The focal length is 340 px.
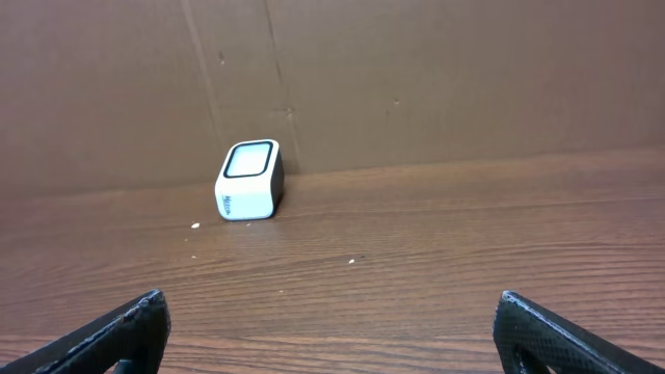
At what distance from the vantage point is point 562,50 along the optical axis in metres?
0.509

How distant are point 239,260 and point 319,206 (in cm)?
15.3

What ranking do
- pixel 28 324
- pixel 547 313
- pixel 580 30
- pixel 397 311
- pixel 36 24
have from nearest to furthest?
pixel 547 313, pixel 397 311, pixel 28 324, pixel 580 30, pixel 36 24

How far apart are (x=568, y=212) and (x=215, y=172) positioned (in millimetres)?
599

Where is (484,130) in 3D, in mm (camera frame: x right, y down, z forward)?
(267, -94, 576)

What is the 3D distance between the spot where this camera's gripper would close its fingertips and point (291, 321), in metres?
0.256

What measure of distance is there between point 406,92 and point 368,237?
0.273 metres

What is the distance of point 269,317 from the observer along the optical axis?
1.110 feet

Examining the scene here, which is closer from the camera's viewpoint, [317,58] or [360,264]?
[360,264]

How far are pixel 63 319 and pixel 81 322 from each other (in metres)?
0.029

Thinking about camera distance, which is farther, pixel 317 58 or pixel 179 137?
pixel 179 137

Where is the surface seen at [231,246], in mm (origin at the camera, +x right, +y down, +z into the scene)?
(-136, 85, 465)

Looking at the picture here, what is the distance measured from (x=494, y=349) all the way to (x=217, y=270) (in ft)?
1.025

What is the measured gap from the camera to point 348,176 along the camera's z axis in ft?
2.012

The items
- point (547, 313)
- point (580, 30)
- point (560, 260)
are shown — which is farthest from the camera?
point (580, 30)

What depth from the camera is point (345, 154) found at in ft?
2.069

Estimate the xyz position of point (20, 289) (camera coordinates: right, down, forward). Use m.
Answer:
(-0.412, 0.139, 0.445)

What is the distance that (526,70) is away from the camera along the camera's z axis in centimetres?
52.8

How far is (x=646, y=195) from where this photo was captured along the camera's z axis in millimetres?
425

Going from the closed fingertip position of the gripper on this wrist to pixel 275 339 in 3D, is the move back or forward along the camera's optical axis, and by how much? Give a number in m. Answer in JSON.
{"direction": "forward", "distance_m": 0.217}

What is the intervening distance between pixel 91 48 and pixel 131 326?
723 mm

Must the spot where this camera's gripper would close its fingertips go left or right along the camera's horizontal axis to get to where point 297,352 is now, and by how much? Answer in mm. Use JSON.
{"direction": "left", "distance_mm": 28}

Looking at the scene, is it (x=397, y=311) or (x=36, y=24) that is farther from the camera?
(x=36, y=24)

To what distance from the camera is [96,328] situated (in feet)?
0.227

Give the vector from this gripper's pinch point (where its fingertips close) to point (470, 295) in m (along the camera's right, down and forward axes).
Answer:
(0.136, 0.072, 0.230)

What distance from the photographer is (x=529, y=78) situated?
53.2 cm

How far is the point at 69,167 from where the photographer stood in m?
0.735
